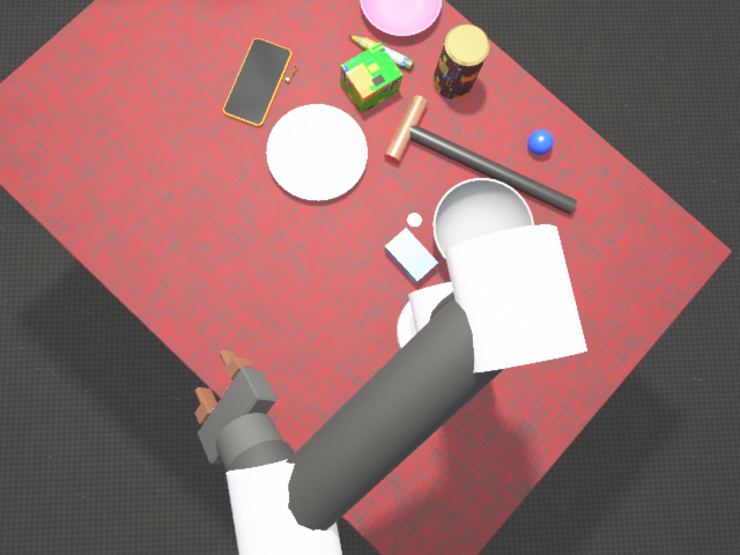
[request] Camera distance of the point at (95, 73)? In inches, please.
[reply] 40.5
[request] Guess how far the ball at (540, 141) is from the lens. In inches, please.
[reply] 39.9
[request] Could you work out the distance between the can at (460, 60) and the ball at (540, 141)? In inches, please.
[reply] 7.3
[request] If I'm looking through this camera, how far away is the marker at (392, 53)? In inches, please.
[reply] 41.1
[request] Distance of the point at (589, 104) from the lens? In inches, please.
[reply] 80.9
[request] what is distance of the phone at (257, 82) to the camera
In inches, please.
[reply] 40.6
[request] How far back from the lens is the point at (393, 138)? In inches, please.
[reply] 40.1
